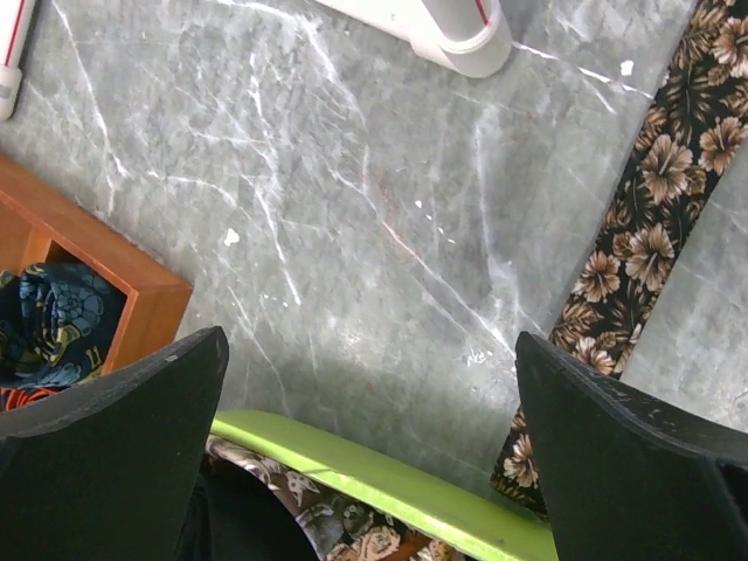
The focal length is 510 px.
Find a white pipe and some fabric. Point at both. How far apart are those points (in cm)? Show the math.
White pipe: pixel (472, 53), depth ≈ 23.6 cm
Fabric: pixel (743, 34), depth ≈ 22.8 cm
Offset in the image plane ≈ 12.3 cm
Depth offset = 23.6 - 22.8 = 0.8 cm
Total distance = √(offset in the image plane² + depth offset²) = √(12.3² + 0.8²) = 12.3 cm
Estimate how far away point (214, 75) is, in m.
0.346
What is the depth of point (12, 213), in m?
0.396
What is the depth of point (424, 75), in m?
0.292
